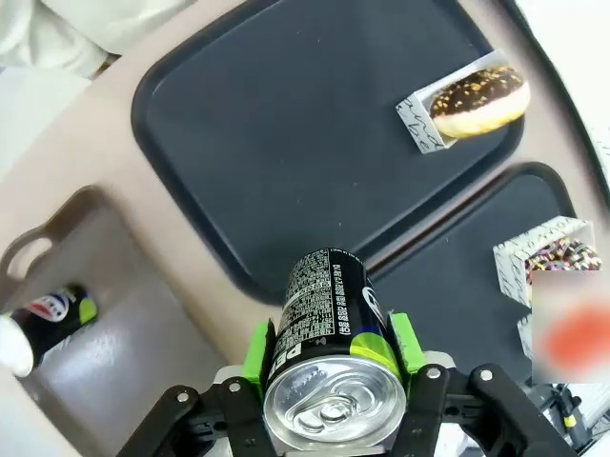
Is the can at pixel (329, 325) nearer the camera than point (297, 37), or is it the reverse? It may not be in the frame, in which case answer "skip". It's the can at pixel (329, 325).
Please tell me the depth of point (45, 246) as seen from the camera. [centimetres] The camera is 30.0 cm from point (45, 246).
